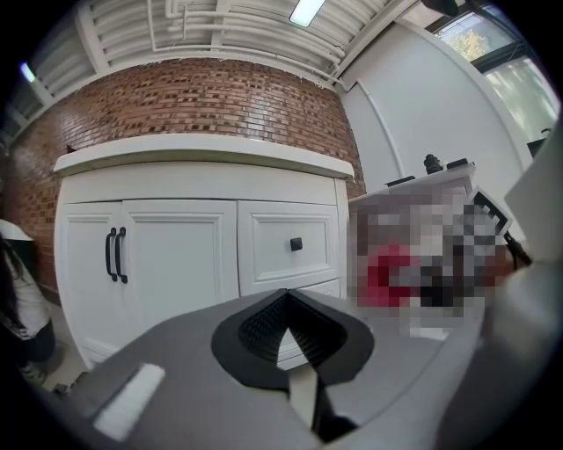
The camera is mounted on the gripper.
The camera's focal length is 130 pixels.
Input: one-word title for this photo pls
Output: Cabinet
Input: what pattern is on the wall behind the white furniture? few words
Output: reddish-brown brickwork
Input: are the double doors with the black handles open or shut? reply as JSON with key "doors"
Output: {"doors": "shut"}
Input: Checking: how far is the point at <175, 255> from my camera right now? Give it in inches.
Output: 9.0 inches
